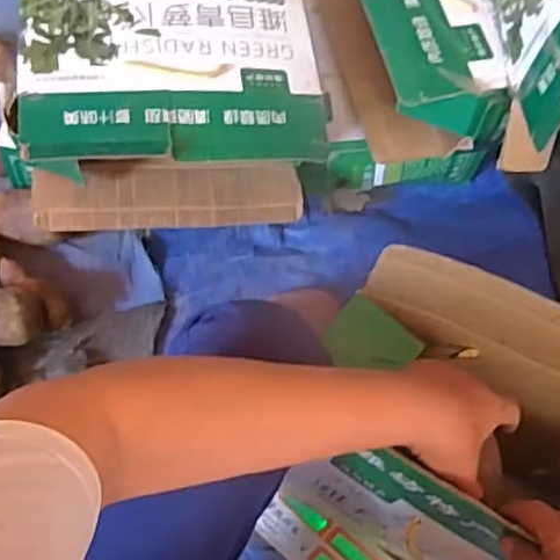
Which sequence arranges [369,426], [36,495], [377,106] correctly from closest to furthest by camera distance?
1. [36,495]
2. [369,426]
3. [377,106]

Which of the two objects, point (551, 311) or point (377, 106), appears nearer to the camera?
point (551, 311)

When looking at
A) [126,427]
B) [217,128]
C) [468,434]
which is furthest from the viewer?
[217,128]

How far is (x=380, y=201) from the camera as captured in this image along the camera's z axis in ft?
3.46

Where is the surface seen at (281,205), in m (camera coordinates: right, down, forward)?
(0.000, -0.096, 0.895)

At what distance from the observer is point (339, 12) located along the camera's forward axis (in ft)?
3.37

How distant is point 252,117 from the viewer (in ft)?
2.56

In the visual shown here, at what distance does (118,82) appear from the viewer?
76.0 cm

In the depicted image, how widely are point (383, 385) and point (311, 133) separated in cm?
45.1

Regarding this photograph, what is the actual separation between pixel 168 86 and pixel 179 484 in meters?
0.53

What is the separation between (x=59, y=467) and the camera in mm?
272

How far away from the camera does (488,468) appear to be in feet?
1.69

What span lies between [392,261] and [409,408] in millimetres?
152

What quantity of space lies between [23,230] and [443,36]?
0.60 meters

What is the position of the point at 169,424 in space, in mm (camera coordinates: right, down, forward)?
(-56, 74, 342)

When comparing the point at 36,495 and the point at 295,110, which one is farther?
the point at 295,110

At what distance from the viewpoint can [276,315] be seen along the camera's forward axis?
49.2 centimetres

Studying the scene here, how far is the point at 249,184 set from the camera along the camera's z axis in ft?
2.97

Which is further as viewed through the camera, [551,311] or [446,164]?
[446,164]

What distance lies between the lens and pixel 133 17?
79.7cm

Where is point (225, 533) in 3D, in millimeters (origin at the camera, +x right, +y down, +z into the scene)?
(-36, 169, 447)

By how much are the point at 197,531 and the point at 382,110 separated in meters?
0.68

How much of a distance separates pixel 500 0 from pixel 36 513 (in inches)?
32.34
